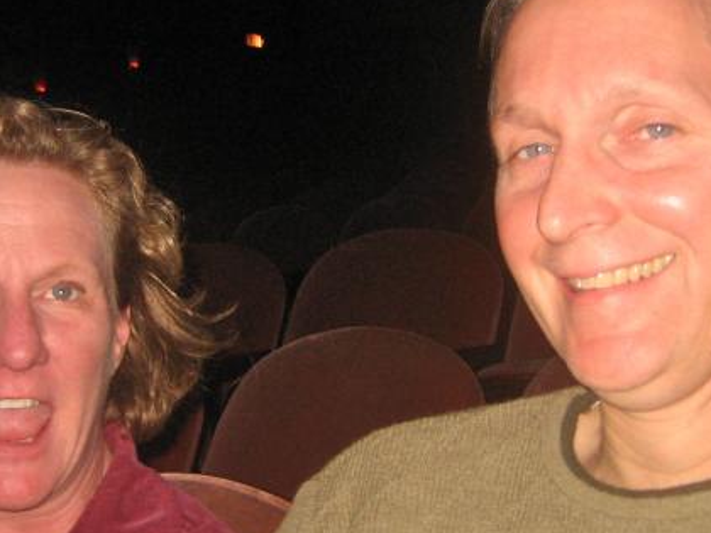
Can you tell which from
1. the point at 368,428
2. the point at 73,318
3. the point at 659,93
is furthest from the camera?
the point at 368,428

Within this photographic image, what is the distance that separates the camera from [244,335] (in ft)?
13.9

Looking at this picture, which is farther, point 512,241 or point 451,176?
point 451,176

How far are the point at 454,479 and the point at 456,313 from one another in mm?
2623

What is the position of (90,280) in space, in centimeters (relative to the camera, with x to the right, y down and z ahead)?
(-42, 2, 168)

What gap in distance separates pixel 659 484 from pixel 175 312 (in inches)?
38.0

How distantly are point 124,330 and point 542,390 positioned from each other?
0.83 meters

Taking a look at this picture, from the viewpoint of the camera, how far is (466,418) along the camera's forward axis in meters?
1.37

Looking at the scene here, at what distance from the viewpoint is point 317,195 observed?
9.78 m

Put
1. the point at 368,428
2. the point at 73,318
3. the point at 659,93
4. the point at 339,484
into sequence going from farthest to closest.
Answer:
the point at 368,428, the point at 73,318, the point at 339,484, the point at 659,93

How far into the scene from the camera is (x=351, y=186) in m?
11.0

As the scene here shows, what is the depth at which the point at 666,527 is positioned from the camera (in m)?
1.12

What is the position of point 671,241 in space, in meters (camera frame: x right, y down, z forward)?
(0.33, -0.03, 1.11)

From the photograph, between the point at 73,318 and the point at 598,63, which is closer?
the point at 598,63

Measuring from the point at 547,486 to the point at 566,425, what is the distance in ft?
0.31

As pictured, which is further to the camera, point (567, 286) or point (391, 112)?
point (391, 112)

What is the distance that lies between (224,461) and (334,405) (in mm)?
285

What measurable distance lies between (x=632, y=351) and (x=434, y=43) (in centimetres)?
1488

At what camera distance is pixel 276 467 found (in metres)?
2.43

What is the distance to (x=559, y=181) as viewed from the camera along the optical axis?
3.83 feet

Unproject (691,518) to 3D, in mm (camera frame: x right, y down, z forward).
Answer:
(346, 260, 1110)

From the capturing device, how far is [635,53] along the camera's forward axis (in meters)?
1.15

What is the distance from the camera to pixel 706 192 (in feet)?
3.63
